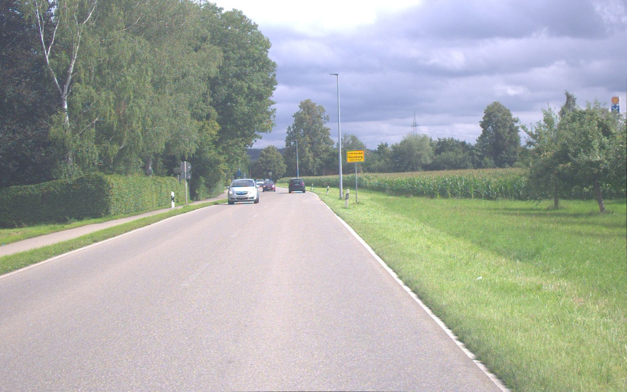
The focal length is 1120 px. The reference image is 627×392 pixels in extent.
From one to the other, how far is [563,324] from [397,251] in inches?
375

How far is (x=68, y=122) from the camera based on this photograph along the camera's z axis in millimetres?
63268

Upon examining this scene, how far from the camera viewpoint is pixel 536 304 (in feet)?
43.0

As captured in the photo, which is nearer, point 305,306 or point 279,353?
point 279,353

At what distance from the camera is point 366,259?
19838mm

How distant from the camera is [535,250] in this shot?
70.5 feet

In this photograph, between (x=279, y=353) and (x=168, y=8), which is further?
(x=168, y=8)

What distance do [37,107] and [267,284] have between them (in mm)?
52255

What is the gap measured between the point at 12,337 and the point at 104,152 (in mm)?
56269

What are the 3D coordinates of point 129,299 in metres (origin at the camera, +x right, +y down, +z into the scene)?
(-2.26, 1.33, 13.87)

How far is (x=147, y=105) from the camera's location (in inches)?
2637

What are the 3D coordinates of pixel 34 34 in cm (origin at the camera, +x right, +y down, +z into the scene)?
(-1763, -991, 7109)

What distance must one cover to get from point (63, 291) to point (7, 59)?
170 ft

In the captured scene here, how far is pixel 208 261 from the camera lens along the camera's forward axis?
769 inches

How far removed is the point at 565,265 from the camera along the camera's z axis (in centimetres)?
1907

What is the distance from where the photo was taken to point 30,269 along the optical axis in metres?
19.4

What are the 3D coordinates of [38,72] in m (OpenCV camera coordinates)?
(-17.31, -7.54, 70.92)

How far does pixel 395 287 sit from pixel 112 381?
750 cm

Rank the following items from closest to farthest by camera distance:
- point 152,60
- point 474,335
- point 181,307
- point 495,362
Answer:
1. point 495,362
2. point 474,335
3. point 181,307
4. point 152,60

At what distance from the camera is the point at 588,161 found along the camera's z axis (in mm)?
48880

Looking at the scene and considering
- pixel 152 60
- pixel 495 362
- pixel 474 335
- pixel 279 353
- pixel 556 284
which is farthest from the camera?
pixel 152 60

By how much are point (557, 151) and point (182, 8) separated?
118 ft

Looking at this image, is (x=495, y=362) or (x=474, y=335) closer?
(x=495, y=362)
